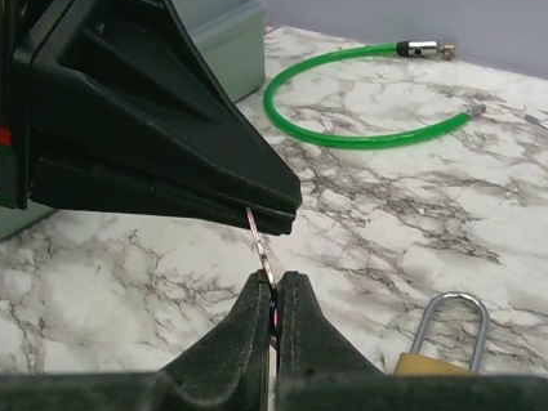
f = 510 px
Input: Relative to the camera, is point (x=504, y=392) nearer than point (x=245, y=28)? Answer in JSON.
Output: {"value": true}
Input: What depth does the camera see point (x=543, y=352) at (cm)? Answer in JSON.
Output: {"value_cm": 33.6}
Input: How long would a straight line from point (x=245, y=28) to point (x=137, y=95) be (cm)? Answer in JSON.
Output: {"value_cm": 51.1}
Input: Let me know whether point (x=534, y=18) is farther from the camera than 28 centimeters. Answer in JSON.
Output: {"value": true}
Input: Compute the depth of point (x=444, y=300) in camera coordinates. Give it in cm. Answer in JSON.
Output: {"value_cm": 37.8}
Input: Could you figure out which of point (x=137, y=95) and point (x=540, y=227) is farther away? Answer in JSON.
Output: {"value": "point (x=540, y=227)"}
